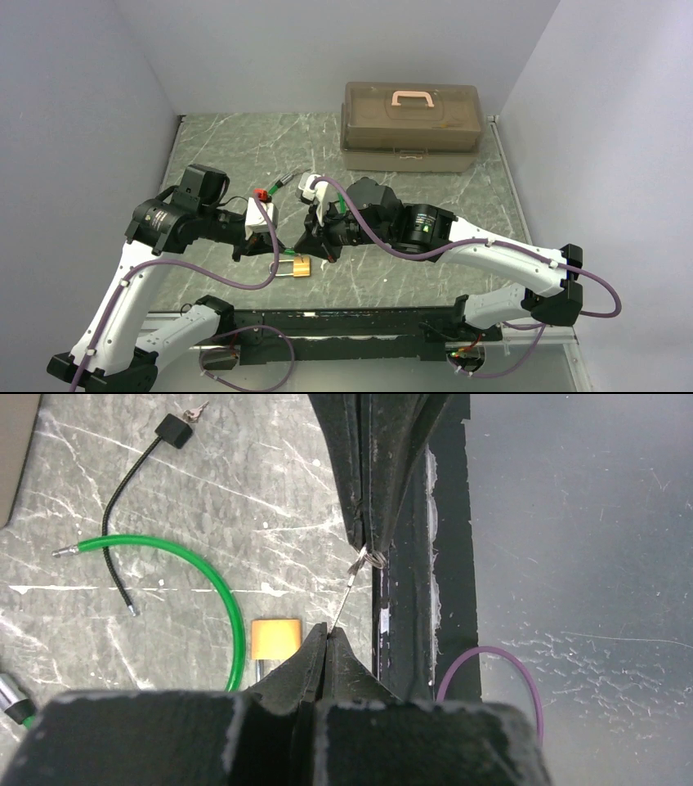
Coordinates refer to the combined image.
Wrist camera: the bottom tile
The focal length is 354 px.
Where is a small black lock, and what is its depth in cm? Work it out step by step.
Position in the image: (171, 428)
Opposite edges: (167, 442), (182, 420)
Apparent size = √((182 - 167)² + (442 - 420)²) = 27 px
Real size ≈ 3.4 cm
Distance from the camera = focal length · real size / apparent size = 354 · 3.4 / 27 = 44.6 cm
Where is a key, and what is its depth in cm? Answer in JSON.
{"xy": [341, 600], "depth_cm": 42.2}
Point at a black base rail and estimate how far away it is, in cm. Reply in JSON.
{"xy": [409, 558], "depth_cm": 44.0}
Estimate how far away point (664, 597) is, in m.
0.445
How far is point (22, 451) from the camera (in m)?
0.434
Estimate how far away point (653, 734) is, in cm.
41.2
